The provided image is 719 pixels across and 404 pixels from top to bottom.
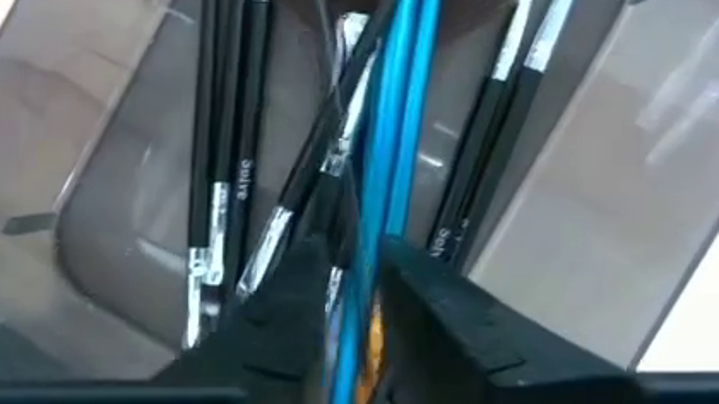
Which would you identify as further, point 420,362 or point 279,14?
point 279,14

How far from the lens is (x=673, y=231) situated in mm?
169

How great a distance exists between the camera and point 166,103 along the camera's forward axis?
0.17 metres

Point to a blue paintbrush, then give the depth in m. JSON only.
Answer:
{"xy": [382, 137], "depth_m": 0.151}

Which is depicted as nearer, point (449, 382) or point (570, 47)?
point (449, 382)

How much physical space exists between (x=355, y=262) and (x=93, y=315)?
0.09 metres

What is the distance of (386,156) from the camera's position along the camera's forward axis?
0.15 m

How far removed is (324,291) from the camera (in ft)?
0.27

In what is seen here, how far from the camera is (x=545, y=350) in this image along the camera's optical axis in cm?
6.6

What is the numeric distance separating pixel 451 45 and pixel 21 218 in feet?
0.48

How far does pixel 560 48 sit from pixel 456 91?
3.2 centimetres

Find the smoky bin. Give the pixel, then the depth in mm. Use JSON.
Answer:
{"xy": [21, 139], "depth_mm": 171}

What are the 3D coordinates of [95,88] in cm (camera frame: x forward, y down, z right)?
(16.9, -3.6, -8.4)

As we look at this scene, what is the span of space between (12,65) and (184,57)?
59 millimetres

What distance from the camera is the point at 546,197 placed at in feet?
0.55

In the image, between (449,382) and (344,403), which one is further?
(344,403)

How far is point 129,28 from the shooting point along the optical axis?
0.547ft

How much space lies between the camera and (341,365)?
156 millimetres

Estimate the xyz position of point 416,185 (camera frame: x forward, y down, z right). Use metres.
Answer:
(0.168, -0.005, 0.016)
